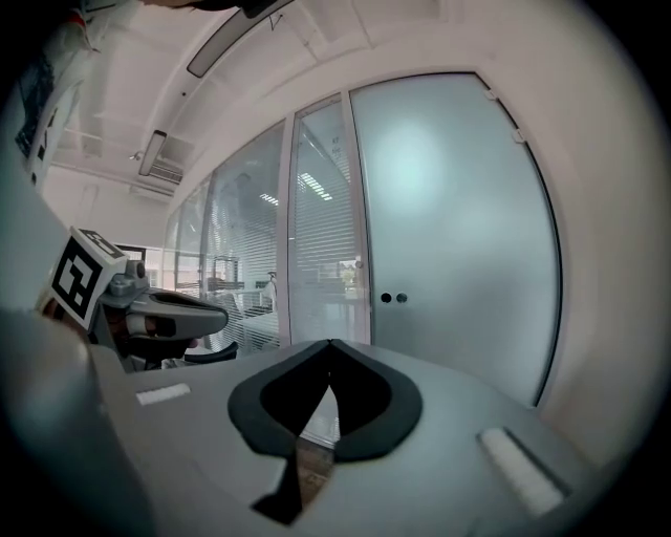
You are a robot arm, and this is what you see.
**Which is the closer of the two, point (336, 240) or point (225, 152)?**
Point (336, 240) is closer.

**Work out how far point (189, 248) is from the camera's viewpoint. In centimeters, please. A rough figure will do.**
Estimated at 145cm.

**Compare the depth of point (303, 214) and point (253, 156); which is closer to the camera?**
Point (303, 214) sits closer.

**Estimate the distance from the camera to point (265, 138). In centimeters, please. A rough figure will do.**
I'd say 101cm.

**Could you work out the distance between point (225, 152) and point (189, 248)? In centimeters, please. A rough figure will do.**
~114cm

**i need the depth for point (279, 236)
In centimeters, please. A rough figure will do.**
Depth: 83cm.

